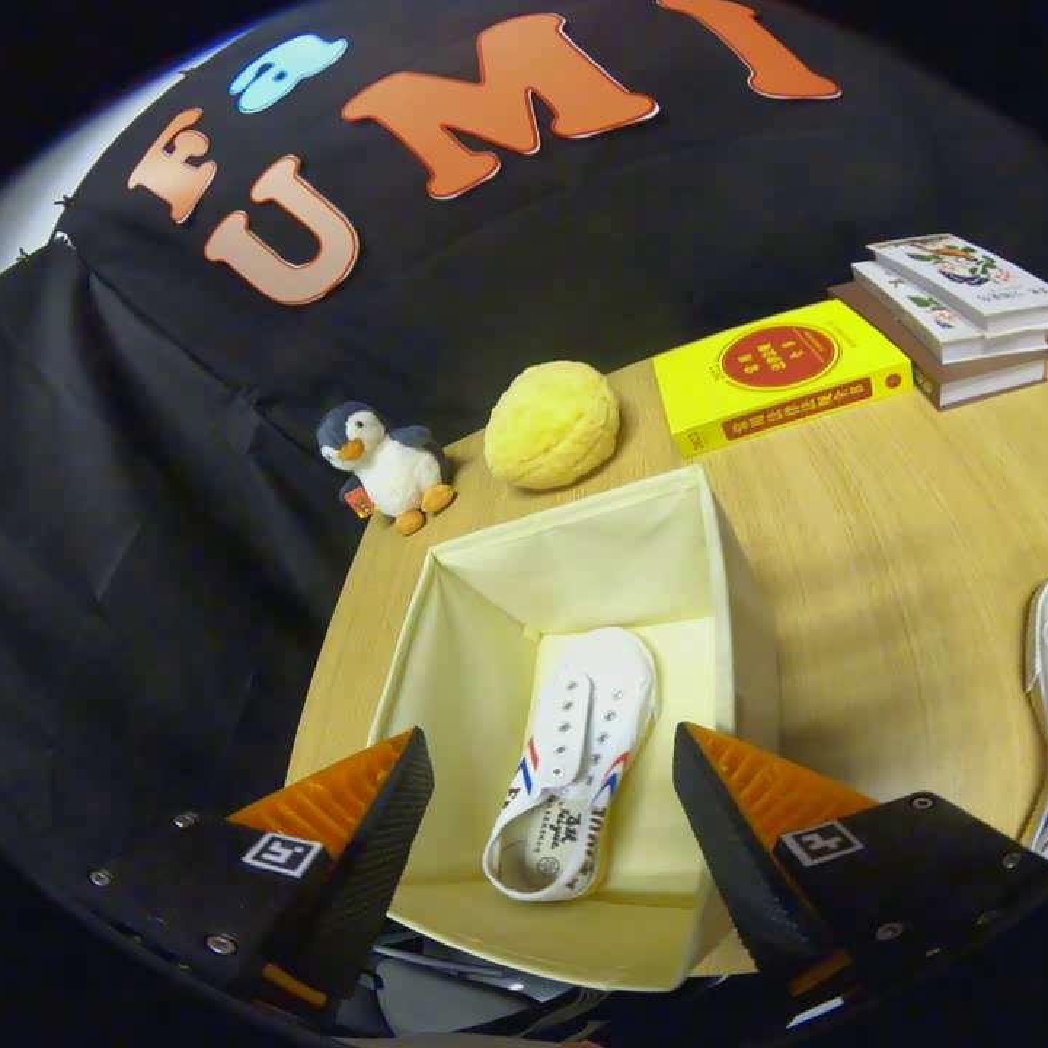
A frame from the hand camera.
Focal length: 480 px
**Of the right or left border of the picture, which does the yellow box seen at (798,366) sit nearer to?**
right

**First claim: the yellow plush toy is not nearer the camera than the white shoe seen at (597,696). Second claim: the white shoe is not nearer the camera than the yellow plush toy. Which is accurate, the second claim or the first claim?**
the first claim

